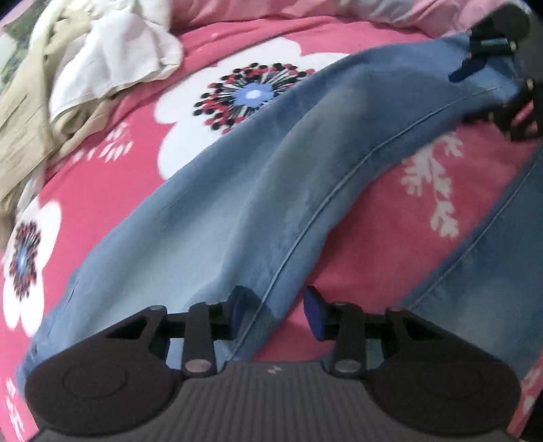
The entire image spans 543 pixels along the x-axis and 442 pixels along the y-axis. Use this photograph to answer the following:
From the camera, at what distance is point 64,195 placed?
24.3 centimetres

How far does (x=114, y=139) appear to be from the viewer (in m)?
0.253

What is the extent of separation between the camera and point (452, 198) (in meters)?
0.154

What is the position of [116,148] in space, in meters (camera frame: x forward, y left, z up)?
(0.248, 0.188, 0.096)

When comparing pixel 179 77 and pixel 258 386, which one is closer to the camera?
pixel 258 386

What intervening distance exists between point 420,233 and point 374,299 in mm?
57

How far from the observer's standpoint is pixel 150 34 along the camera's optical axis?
0.218m

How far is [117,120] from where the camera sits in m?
0.251

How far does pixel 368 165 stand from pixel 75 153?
0.349 meters

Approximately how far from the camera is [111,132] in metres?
0.256

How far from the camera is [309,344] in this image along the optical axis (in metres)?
0.143

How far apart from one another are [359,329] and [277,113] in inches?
6.02

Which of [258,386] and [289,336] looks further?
[289,336]

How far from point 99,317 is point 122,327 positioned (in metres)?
0.134

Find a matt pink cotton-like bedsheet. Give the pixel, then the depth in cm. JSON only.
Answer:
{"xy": [112, 177], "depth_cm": 23.4}

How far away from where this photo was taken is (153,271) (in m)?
0.165

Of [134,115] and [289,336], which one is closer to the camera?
[289,336]

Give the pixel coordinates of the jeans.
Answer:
(244,204)

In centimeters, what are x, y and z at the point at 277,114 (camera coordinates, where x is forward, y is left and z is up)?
(17.1, -0.3, 8.3)
